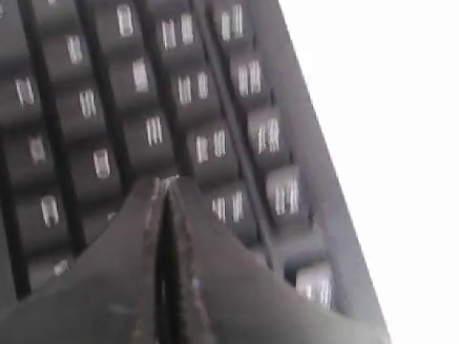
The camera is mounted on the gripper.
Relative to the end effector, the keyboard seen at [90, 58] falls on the left.
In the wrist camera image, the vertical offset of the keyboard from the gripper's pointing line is 25 mm up.
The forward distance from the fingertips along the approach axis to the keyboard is 68 mm.
